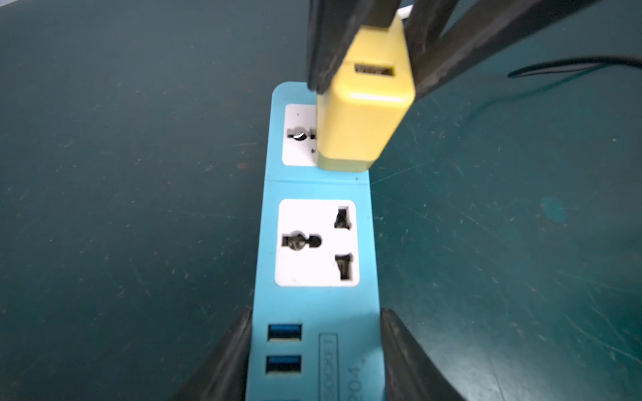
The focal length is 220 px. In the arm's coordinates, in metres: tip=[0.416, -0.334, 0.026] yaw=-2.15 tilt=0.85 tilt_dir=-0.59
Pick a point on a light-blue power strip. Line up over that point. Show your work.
Light-blue power strip: at (316, 305)
Going straight down, the gripper lands at: (318, 323)
Error right in the image ≈ -0.001 m
Error up in the image ≈ 0.007 m
Image right, in the arm's axes = (cos(yaw), sin(yaw)) = (cos(-2.15), sin(-2.15)) = (-0.547, -0.837)
Image up, in the arm's axes = (-sin(yaw), cos(yaw)) = (0.837, -0.547)
Move = error right × image right + error up × image up = -0.001 × (-0.547, -0.837) + 0.007 × (0.837, -0.547) = (0.006, -0.003) m
Target = tip + move = (0.416, -0.334) + (0.006, -0.003) = (0.422, -0.337) m
Distance to move = √(0.006² + (-0.003)²) = 0.007 m
Lined up before the move (within 0.02 m)? 0.007 < 0.02, so yes
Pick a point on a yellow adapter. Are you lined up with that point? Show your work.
Yellow adapter: at (361, 121)
Going straight down, the gripper lands at: (318, 323)
Error right in the image ≈ 0.014 m
Error up in the image ≈ 0.059 m
Image right, in the arm's axes = (cos(yaw), sin(yaw)) = (cos(-2.15), sin(-2.15)) = (-0.547, -0.837)
Image up, in the arm's axes = (-sin(yaw), cos(yaw)) = (0.837, -0.547)
Move = error right × image right + error up × image up = 0.014 × (-0.547, -0.837) + 0.059 × (0.837, -0.547) = (0.042, -0.044) m
Target = tip + move = (0.416, -0.334) + (0.042, -0.044) = (0.458, -0.378) m
Distance to move = √(0.042² + (-0.044)²) = 0.061 m
Lined up (within 0.02 m)? 0.061 ≥ 0.02, so no
